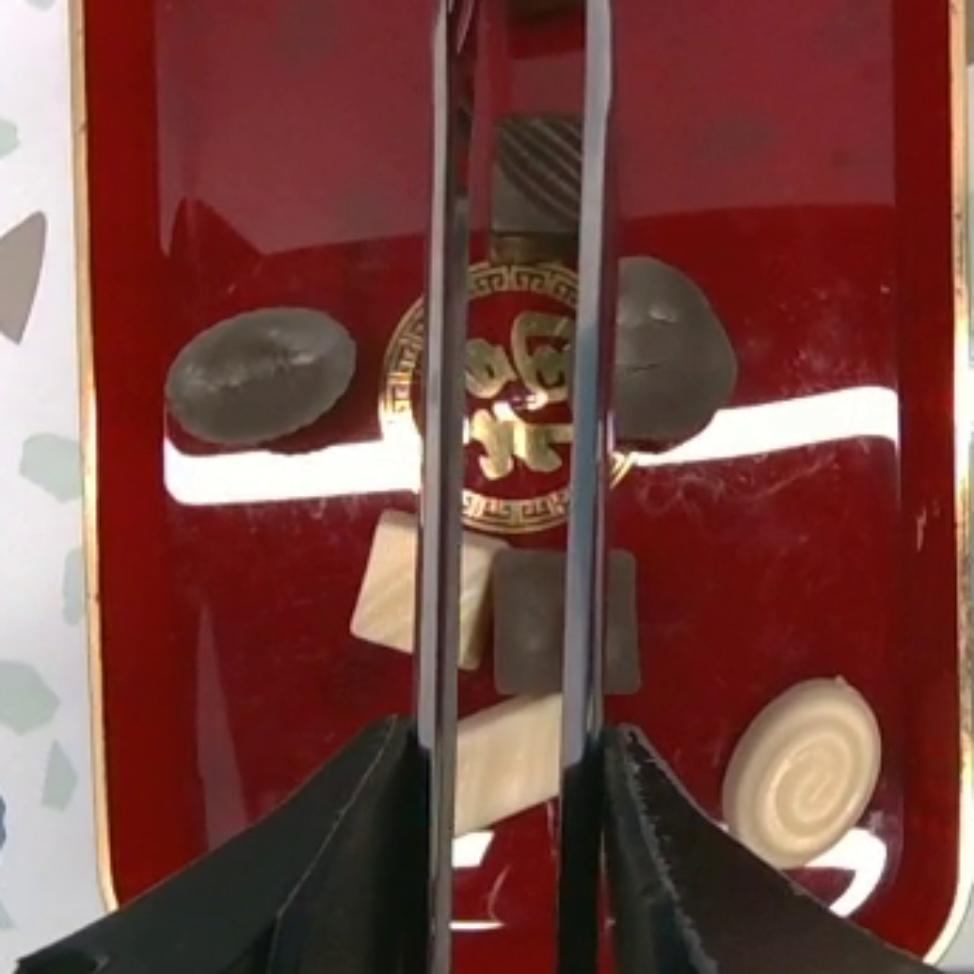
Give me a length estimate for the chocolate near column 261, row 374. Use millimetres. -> Around 37 millimetres.
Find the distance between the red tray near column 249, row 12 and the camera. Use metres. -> Around 0.226 metres.
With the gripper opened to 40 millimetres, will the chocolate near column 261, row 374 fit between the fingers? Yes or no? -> Yes.
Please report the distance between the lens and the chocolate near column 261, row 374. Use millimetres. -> Around 207 millimetres.
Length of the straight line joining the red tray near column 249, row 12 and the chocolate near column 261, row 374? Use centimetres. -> Around 8.1 centimetres.
